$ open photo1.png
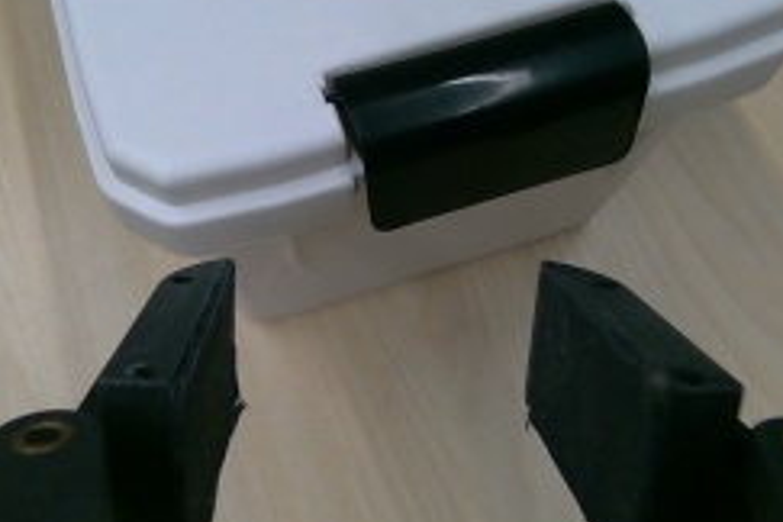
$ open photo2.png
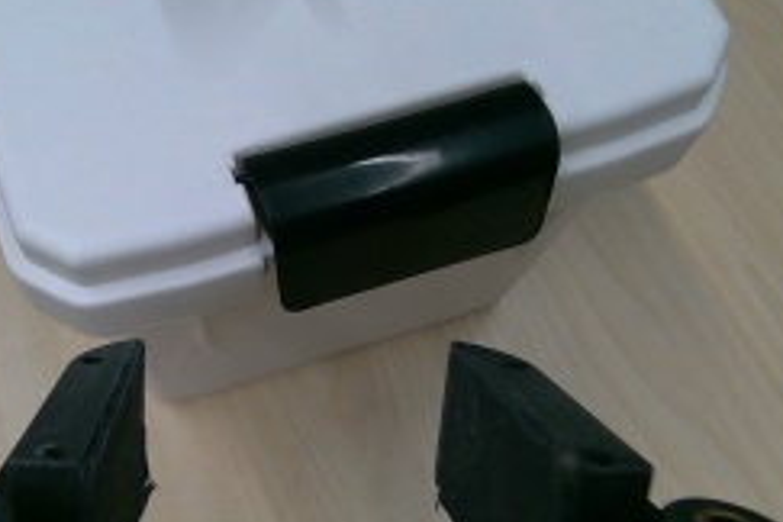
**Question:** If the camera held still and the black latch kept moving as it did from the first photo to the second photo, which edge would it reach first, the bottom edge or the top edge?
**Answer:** The bottom edge

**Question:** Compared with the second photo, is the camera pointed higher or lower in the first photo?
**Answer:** Lower

